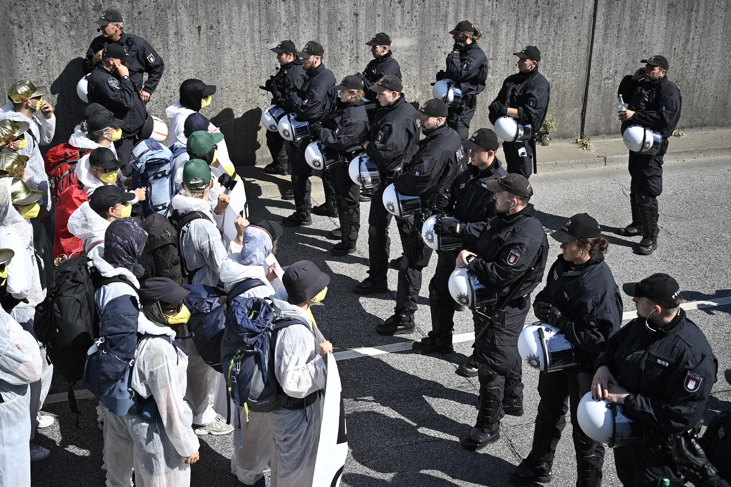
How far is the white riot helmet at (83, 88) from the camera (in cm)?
846.1
